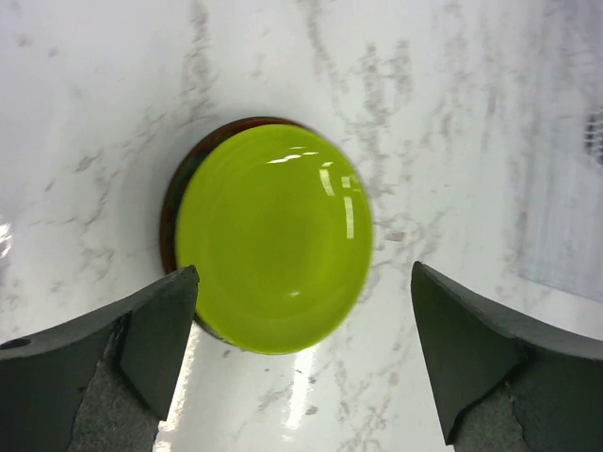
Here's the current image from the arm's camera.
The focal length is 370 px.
Q: Compute the norm of the vector from the dark red plate near 171,212 to the spot at 284,132. A rough figure will do. Reply in plain English.
A: The distance separating the dark red plate near 171,212 and the spot at 284,132 is roughly 9 centimetres.
Q: How much depth separates the dark red plate near 171,212 from the spot at 504,227? A rough figure will do. Reply in plain English.
A: Relative to the dark red plate near 171,212, the spot at 504,227 is further back by 23 centimetres.
Q: how far away is the spot at 159,156 from the camera in this shot
A rough figure will do. Reply in plain English.
A: The picture puts the spot at 159,156 at a depth of 23 centimetres.
Q: Could you estimate how far the spot at 480,361 is from the camera? A rough figure will do. Reply in plain English.
A: The distance between the lens and the spot at 480,361 is 9 centimetres.
Q: Compute the norm of the vector from the spot at 504,227 to the spot at 457,350. A rough figure will do. Reply in plain English.
A: The vector from the spot at 504,227 to the spot at 457,350 has a length of 40 centimetres.
Q: Length of the straight line joining the spot at 480,361 and the spot at 159,156? A rough figure will do. Reply in plain English.
A: As the crow flies, the spot at 480,361 to the spot at 159,156 is 21 centimetres.
Q: Range to the spot at 284,132? A rough figure will do. Reply in plain English.
A: From where the picture was taken, the spot at 284,132 is about 25 centimetres away.
